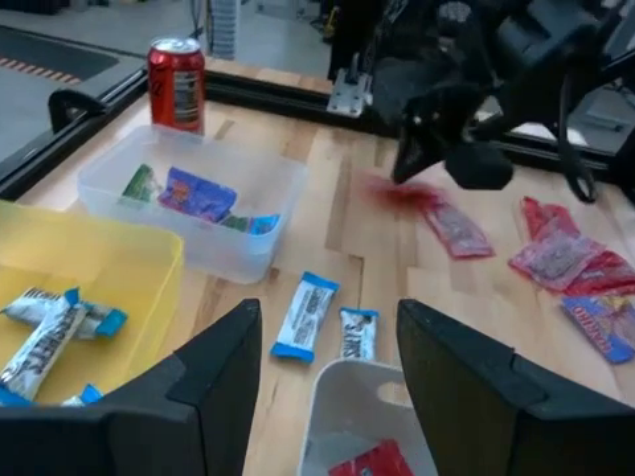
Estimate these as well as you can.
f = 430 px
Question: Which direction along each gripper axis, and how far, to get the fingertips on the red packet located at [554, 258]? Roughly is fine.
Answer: right by 27 cm, then down by 12 cm, then forward by 33 cm

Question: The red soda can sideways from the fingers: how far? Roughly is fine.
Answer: left by 14 cm

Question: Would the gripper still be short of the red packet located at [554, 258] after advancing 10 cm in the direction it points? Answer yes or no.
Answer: yes

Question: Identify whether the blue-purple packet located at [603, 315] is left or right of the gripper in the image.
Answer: right

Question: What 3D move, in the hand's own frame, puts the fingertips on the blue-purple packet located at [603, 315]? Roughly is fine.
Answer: right by 28 cm, then down by 15 cm, then forward by 26 cm

